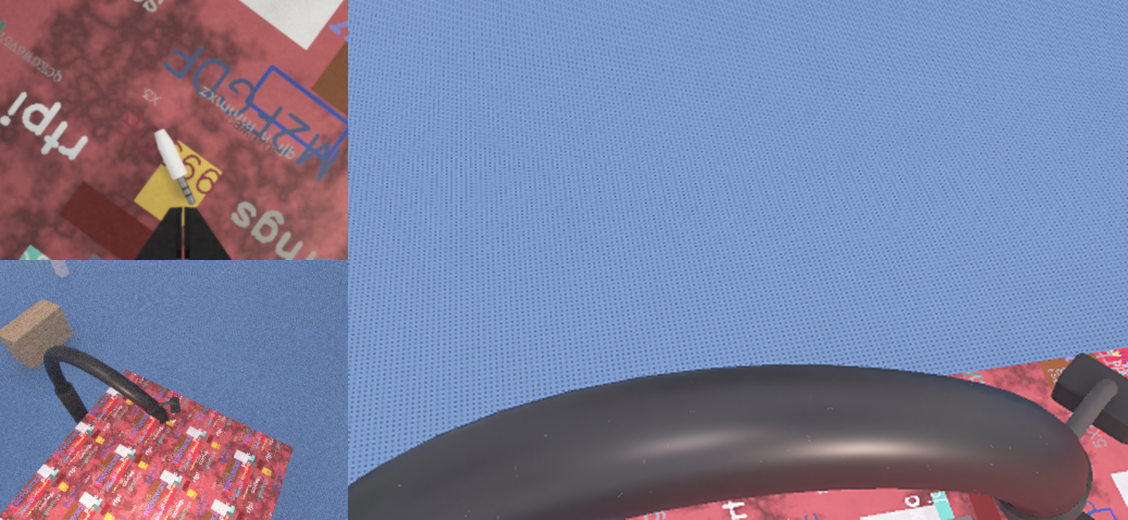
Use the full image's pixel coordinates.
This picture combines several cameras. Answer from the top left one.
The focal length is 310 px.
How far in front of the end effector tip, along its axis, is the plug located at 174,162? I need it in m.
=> About 0.025 m, forward only.
